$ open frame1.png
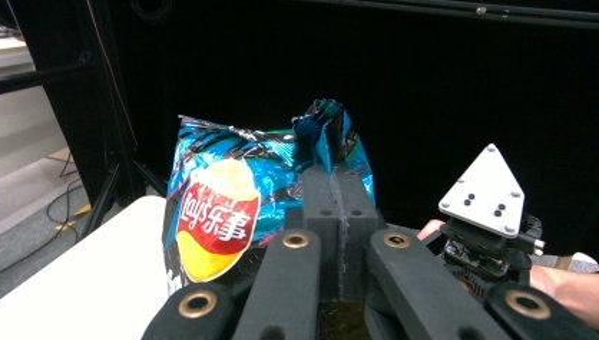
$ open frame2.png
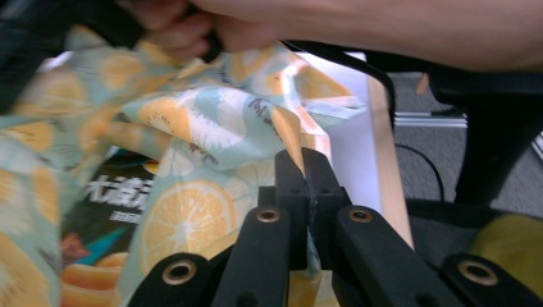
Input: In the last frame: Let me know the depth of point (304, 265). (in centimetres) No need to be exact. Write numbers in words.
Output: eight centimetres
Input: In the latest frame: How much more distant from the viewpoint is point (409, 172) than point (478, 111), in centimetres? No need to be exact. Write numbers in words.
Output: seventy-five centimetres
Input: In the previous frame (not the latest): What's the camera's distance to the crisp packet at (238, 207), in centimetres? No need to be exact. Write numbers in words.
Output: thirteen centimetres
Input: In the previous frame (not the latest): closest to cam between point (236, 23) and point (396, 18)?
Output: point (396, 18)
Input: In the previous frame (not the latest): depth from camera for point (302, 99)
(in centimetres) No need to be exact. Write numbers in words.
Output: one hundred twenty-four centimetres
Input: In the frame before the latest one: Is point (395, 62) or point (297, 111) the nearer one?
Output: point (395, 62)
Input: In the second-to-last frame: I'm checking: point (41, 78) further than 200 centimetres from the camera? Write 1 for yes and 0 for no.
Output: 0
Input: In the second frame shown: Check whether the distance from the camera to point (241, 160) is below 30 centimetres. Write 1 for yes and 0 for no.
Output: 1
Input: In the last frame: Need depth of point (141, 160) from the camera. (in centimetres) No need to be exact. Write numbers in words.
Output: twenty-five centimetres
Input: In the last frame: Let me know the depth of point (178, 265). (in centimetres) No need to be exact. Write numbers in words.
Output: six centimetres
